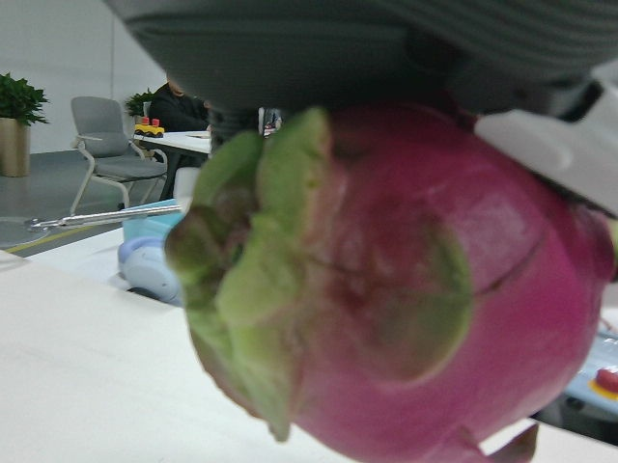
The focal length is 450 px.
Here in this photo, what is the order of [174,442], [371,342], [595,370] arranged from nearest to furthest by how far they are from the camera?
1. [371,342]
2. [174,442]
3. [595,370]

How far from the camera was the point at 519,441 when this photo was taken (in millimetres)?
107

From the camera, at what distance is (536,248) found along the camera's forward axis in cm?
7.9

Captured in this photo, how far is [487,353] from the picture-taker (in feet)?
0.25

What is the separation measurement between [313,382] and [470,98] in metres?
0.06

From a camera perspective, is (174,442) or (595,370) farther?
(595,370)

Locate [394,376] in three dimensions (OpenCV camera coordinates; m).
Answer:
(0.014, 0.024, 0.072)

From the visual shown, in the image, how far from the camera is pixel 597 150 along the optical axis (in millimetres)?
75

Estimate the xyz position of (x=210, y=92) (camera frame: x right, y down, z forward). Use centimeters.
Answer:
(-1.9, -2.7, 8.6)

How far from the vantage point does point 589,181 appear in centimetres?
7.8

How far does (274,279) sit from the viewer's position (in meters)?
0.07

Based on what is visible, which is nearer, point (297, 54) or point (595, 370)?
point (297, 54)

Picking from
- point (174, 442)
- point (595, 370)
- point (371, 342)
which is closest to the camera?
point (371, 342)

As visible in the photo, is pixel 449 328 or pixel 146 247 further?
pixel 146 247

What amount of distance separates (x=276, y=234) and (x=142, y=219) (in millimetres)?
788

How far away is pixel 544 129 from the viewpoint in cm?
7.5

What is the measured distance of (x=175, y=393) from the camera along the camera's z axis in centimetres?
41.8

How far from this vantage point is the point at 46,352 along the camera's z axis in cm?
44.8

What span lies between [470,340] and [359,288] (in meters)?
0.02

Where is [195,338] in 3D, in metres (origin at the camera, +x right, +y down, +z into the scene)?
(-0.022, 0.021, 0.086)

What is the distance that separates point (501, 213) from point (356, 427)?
4.5 cm

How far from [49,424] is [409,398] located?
389mm
